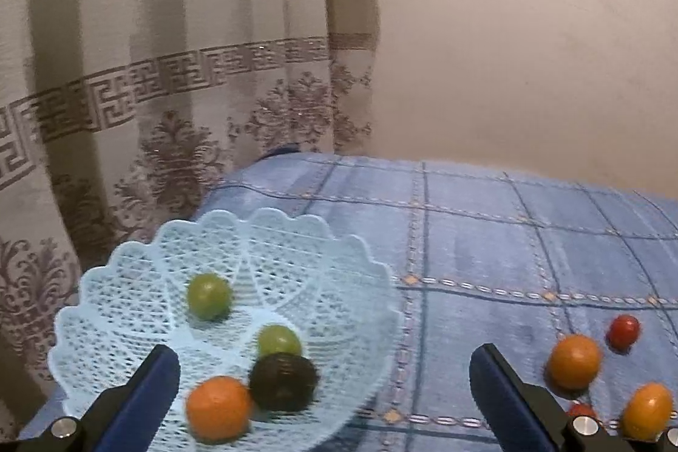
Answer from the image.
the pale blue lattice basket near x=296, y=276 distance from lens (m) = 0.29
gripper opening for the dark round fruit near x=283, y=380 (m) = 0.04
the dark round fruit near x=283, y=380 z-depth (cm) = 19
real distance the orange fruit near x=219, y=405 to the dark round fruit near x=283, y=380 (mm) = 37
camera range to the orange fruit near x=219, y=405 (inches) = 7
